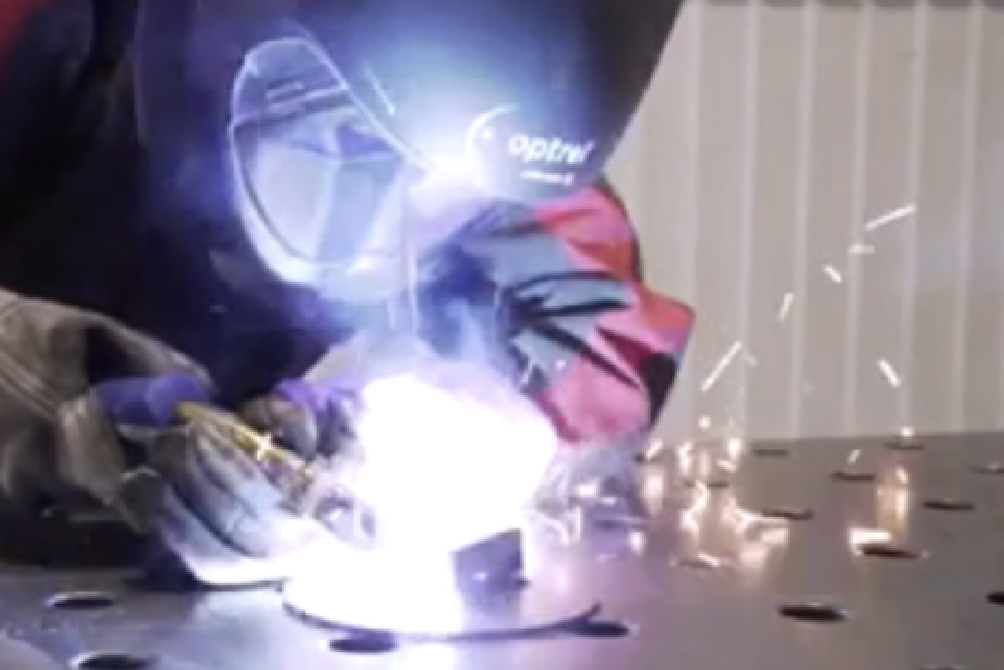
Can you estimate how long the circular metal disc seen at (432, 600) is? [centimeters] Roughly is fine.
14cm.

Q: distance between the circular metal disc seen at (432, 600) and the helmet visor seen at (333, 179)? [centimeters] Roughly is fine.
23cm.

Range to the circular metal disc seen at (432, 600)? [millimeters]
1202mm.

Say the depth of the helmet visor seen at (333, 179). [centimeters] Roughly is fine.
131cm.

